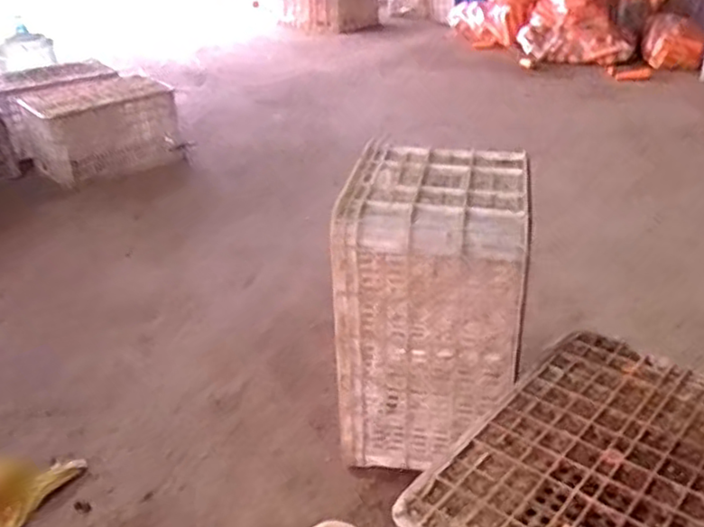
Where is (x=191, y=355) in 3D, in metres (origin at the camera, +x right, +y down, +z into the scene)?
(-0.352, 0.201, 1.525)

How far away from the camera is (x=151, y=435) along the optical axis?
129.6 centimetres

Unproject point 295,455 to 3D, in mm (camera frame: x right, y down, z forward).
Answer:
(-102, 348, 1261)

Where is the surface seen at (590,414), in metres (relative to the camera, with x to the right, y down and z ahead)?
(0.322, 0.204, 0.935)

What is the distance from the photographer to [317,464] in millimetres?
1239

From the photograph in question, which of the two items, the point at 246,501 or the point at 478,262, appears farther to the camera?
the point at 246,501

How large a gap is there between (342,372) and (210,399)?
38.9 centimetres

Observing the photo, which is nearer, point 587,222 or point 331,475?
point 331,475

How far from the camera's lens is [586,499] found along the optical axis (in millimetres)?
810

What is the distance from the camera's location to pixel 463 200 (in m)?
1.02

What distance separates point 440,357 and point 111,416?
2.186ft

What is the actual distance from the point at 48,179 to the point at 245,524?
5.105 feet

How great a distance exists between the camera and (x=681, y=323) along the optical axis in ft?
4.97

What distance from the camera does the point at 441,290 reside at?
1022 mm

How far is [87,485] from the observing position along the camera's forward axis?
1.21 m

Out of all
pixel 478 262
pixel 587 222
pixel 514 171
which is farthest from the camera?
pixel 587 222

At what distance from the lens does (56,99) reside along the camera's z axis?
227.6 centimetres

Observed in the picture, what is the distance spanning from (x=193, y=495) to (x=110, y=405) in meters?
0.30

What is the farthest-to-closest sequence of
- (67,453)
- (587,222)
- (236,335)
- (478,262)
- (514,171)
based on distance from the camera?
(587,222) > (236,335) > (67,453) > (514,171) > (478,262)

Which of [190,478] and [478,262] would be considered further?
[190,478]

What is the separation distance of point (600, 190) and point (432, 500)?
152.3 cm

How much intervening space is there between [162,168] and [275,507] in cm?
156.0

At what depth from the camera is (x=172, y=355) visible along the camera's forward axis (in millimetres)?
1524
